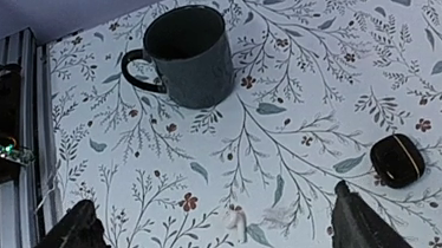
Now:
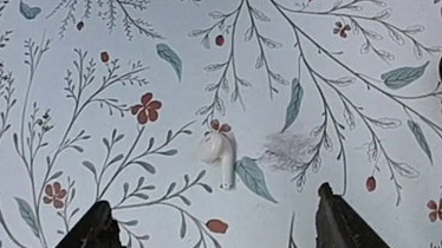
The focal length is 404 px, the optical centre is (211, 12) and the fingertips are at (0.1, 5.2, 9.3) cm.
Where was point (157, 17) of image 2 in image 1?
[188, 145]
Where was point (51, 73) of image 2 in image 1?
[121, 186]
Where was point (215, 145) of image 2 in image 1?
[232, 218]
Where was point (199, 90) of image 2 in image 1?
[220, 188]
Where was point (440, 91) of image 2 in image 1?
[372, 170]
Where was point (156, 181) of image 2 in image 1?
[199, 243]
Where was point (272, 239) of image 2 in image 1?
out of view
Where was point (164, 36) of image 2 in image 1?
[194, 157]
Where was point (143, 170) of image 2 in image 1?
[190, 238]
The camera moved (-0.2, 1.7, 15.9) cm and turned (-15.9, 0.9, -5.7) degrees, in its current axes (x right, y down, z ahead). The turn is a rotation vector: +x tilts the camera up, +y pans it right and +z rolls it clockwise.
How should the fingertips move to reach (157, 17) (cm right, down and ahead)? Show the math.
In image 1: (188, 145)
Lens distortion: too large to triangulate
Depth ≈ 27.9 cm
Right of the camera = (x − centre x) × depth / focal length = (157 − 211) × 27.9 / 404 = -3.7 cm
Down from the camera = (y − centre y) × depth / focal length = (17 − 12) × 27.9 / 404 = 0.3 cm
Offset = (right, down, depth) − fingertips = (-3.7, 0.3, 27.9) − (0.1, 5.2, 9.3) = (-3.8, -4.9, 18.6) cm
If I closed now, would that point be between the fingertips? no
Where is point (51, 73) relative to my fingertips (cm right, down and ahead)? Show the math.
In image 1: (121, 186)
Lens distortion: significant, but it mostly cancels in the depth
Corrected for the turn = (121, 186) rotated by (15.9, -0.9, 5.7) degrees = (111, 56)
Disparity in x = 111 − 51 = 60 px
Pixels from centre = 111 − 211 = -100 px
Depth = (focal length × move right − pixels from centre × move ahead) / disparity = (404 × (-0.2) − (-100) × 15.9) / 60 = (-80.8 − (-1590)) / 60 = 1509.2 / 60 = 25.2 cm
Right of the camera ≈ -10.7 cm
Down from the camera ≈ 4.1 cm
Offset = (right, down, depth) − fingertips = (-10.7, 4.1, 25.2) − (0.1, 5.2, 9.3) = (-10.8, -1.1, 15.9) cm
If I closed now, would that point be between the fingertips? no
